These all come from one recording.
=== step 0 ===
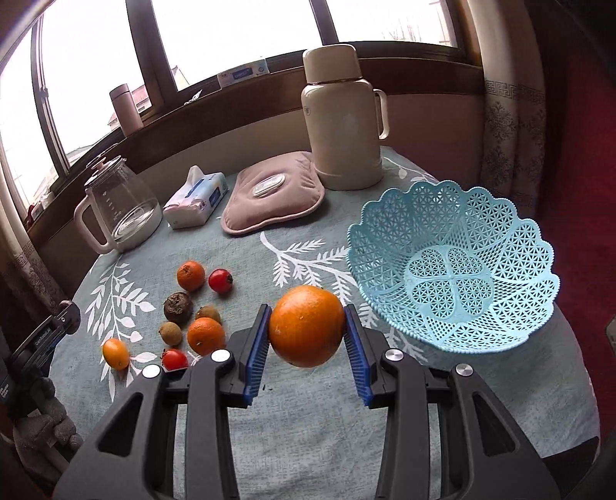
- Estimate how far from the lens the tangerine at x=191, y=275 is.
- 27.4 cm
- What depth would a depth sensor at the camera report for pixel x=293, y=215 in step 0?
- 32.7 cm
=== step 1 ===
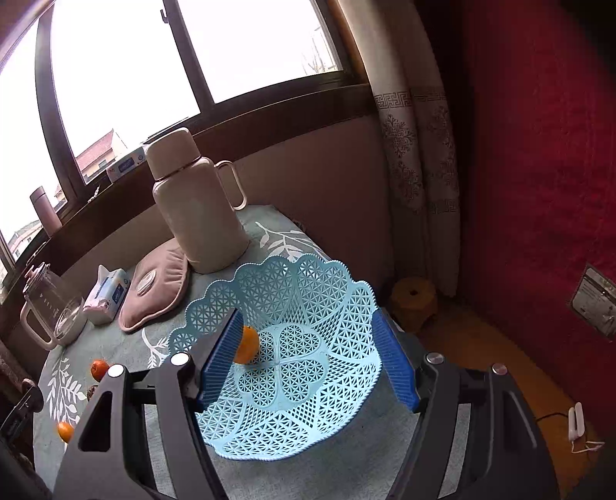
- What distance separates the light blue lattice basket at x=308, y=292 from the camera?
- 26.2 cm
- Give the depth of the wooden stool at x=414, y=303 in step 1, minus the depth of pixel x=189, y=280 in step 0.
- 60.4 cm
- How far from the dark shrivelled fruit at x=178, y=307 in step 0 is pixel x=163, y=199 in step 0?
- 48.7 cm
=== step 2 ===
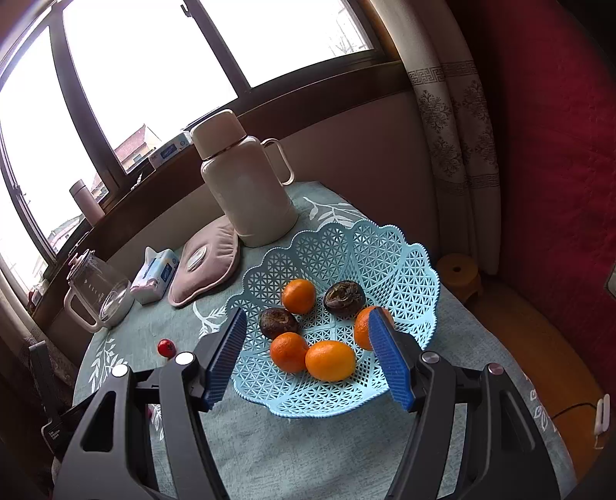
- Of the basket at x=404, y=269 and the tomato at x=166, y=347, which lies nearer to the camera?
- The basket
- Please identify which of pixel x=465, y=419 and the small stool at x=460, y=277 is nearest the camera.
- Pixel x=465, y=419
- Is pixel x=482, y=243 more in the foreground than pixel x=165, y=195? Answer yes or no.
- No
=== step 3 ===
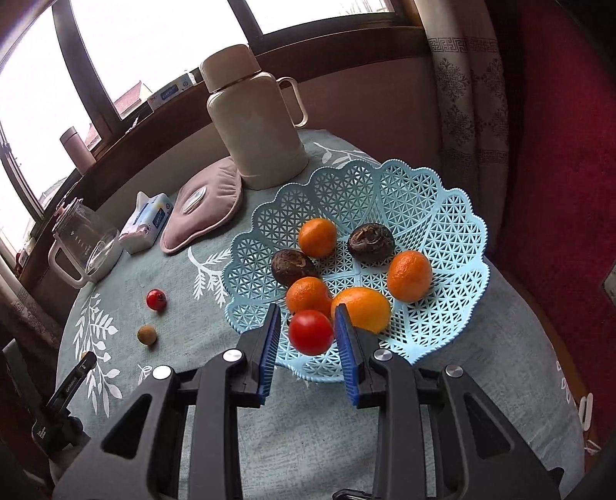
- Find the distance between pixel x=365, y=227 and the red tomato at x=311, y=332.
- 12.5 cm
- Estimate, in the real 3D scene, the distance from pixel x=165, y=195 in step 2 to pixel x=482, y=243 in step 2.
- 113.1 cm
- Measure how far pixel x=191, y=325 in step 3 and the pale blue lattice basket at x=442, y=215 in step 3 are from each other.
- 28.2 cm
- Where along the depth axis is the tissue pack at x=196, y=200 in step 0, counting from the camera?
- 39.2 cm
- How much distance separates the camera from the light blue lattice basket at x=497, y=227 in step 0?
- 20.9 cm
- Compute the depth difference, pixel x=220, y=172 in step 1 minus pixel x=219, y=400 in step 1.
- 38.7 cm
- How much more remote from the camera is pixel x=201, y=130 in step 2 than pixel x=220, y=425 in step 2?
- 13.1 cm
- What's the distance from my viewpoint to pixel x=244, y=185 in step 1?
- 62.8 cm
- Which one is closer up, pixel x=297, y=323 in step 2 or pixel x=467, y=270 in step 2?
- Pixel x=297, y=323 in step 2
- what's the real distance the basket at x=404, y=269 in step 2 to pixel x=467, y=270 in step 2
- 82.1 cm
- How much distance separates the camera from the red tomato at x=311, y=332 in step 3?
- 11.6 cm
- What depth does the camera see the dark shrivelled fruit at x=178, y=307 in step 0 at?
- 24.7 cm
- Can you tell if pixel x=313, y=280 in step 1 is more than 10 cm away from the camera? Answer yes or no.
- Yes
